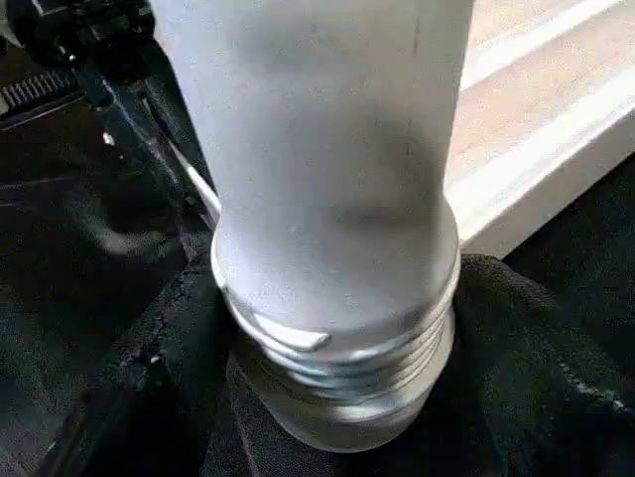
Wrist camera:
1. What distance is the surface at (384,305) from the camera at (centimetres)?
7.4
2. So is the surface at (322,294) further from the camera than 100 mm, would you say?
no
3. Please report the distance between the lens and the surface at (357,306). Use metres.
0.073
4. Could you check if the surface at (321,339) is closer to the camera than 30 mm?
no
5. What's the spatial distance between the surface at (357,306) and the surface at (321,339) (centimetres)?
0.9
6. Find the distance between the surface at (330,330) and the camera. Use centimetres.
7.3
